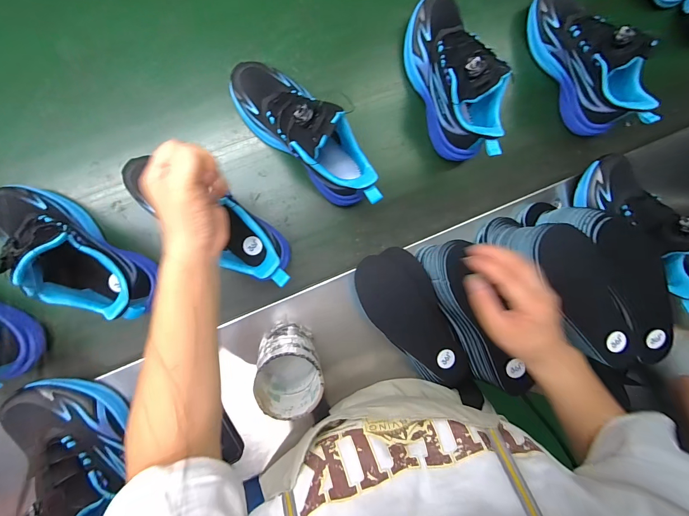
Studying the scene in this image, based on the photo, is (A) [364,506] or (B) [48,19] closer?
(A) [364,506]

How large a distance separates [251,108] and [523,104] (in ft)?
1.530

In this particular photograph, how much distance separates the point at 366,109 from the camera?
53.2cm

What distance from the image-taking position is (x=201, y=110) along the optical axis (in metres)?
0.478

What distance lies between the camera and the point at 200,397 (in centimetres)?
29.1

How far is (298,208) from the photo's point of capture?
0.514 meters

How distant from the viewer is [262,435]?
1.711 feet

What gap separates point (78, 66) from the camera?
17.79 inches

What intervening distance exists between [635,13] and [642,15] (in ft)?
0.041

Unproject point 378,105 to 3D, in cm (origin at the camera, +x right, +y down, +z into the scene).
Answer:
(5.5, -24.5, 53.5)

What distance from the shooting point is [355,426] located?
0.954ft

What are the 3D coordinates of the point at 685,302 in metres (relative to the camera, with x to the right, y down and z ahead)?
(0.499, 0.065, 0.487)

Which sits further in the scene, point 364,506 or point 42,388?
point 42,388

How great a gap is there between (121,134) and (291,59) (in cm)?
26.4

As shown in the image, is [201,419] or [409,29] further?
[409,29]

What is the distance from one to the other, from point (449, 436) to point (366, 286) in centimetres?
22.8

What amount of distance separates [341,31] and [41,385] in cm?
64.0

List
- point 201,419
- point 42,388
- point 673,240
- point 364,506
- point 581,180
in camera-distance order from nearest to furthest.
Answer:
point 364,506 → point 201,419 → point 42,388 → point 673,240 → point 581,180

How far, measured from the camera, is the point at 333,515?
0.225m

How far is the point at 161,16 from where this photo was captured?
463mm

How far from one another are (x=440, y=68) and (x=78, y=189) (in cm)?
52.7

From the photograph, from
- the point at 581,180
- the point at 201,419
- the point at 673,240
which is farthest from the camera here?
the point at 581,180

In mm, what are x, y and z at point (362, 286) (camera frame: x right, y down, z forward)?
(25, 40, 461)
